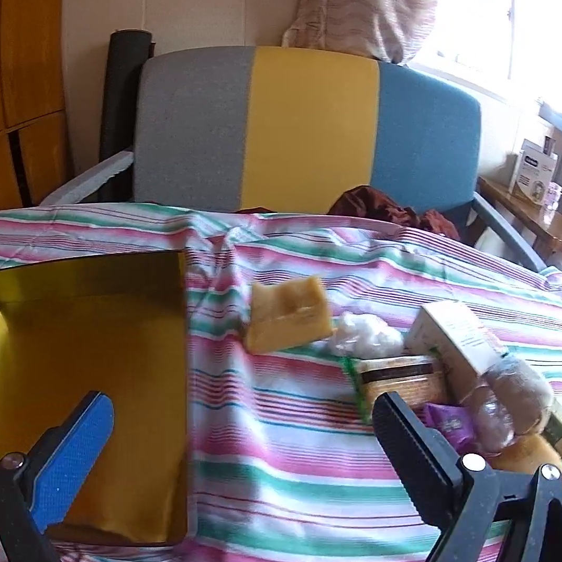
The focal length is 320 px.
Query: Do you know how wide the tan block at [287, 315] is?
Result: ~3 in
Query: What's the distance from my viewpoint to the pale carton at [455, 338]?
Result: ~10 in
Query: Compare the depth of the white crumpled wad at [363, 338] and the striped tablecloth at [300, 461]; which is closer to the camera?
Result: the striped tablecloth
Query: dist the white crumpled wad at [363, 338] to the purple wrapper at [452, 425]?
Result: ~4 in
